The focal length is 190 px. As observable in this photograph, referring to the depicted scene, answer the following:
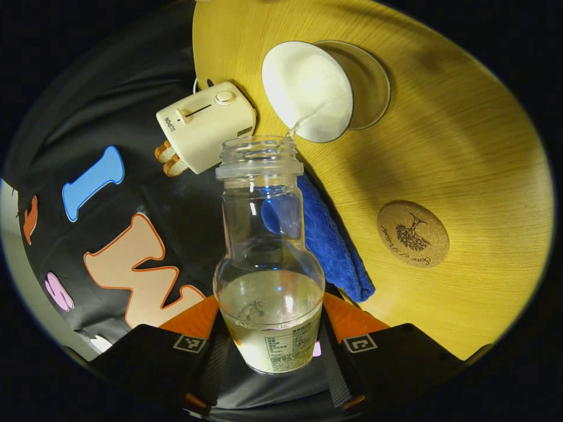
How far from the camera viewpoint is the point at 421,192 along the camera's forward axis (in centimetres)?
13.4

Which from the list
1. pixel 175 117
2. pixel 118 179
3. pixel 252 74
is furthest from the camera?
pixel 118 179

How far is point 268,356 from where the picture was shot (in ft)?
0.26

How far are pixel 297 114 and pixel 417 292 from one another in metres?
0.31

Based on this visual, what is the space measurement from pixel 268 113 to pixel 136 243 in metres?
0.51

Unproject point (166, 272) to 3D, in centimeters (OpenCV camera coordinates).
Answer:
(-31.7, 19.4, 42.5)

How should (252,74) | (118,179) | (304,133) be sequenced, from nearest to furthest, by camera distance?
(304,133), (252,74), (118,179)

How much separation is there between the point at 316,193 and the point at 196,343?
0.26 meters

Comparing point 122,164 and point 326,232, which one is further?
point 122,164

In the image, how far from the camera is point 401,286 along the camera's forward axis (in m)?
0.24

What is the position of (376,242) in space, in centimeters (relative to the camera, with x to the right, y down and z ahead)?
(14.0, 5.2, 24.9)

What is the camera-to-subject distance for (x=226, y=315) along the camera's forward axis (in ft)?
0.28

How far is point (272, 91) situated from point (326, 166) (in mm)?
145

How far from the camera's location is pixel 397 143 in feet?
0.42

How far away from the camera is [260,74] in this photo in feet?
0.70

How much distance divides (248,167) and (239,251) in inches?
1.74

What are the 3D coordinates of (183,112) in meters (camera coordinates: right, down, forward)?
(-0.173, -0.202, 0.259)

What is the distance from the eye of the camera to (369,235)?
256mm

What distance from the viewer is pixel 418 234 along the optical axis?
0.16 m

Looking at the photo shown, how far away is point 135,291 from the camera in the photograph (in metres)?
0.37

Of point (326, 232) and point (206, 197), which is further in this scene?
point (206, 197)

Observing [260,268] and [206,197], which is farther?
[206,197]

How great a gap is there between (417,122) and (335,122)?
65 millimetres
